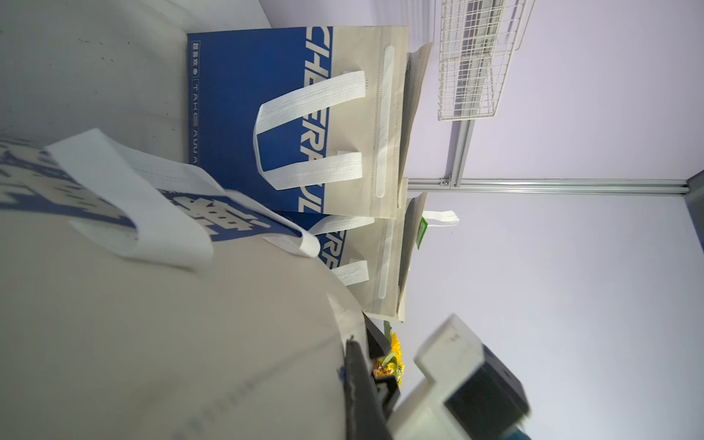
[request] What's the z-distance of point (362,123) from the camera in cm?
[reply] Close to 27.6 cm.
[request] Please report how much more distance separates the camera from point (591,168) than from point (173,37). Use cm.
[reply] Approximately 37.4 cm.
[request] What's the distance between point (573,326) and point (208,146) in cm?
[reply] Around 86.9 cm, point to point.
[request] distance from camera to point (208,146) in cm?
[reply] Depth: 30.7 cm.
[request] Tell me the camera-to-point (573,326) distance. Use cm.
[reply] Point (573,326) sits about 61.6 cm away.
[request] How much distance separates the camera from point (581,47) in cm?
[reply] Roughly 44.2 cm from the viewpoint.
